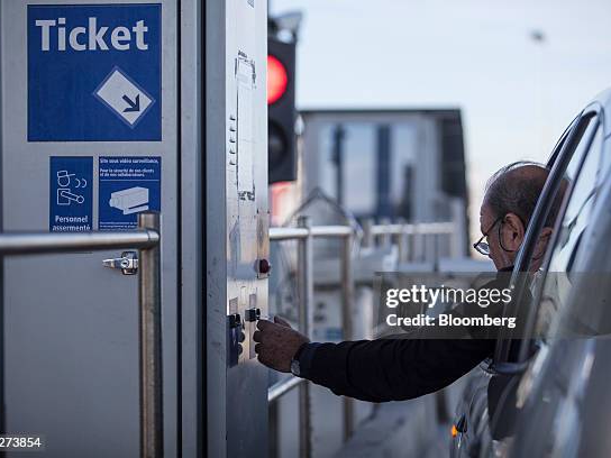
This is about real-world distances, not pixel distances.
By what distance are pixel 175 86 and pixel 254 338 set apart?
2.62 ft

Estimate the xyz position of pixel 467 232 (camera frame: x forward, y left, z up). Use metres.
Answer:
(17.50, -2.59, -0.06)

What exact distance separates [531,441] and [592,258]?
1.17 ft

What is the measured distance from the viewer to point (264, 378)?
11.8 feet

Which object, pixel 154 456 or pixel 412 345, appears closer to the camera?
pixel 154 456

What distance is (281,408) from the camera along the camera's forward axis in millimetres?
6552

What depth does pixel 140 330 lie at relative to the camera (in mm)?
2422

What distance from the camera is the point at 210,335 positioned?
3156 millimetres

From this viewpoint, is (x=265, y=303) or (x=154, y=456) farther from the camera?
(x=265, y=303)

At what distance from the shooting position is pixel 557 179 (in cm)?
266

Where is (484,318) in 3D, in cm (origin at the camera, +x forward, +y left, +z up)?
(290, -47, -24)

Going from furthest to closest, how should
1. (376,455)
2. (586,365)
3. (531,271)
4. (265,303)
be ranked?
(376,455) → (265,303) → (531,271) → (586,365)

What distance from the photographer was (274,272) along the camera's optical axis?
231 inches

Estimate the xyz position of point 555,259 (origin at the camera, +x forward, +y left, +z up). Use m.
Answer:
(2.31, -0.53, -0.07)

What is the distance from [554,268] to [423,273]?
5.65 metres

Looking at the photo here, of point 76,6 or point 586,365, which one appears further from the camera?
point 76,6

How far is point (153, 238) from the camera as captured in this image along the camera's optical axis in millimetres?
2459

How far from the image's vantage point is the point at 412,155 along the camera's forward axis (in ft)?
57.4

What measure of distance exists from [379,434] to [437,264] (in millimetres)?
2274

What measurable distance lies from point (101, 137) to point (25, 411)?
0.82 meters

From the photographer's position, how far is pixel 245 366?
11.0 feet

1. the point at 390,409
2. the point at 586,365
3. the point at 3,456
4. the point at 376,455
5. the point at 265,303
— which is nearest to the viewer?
the point at 586,365

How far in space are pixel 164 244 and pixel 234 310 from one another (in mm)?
300
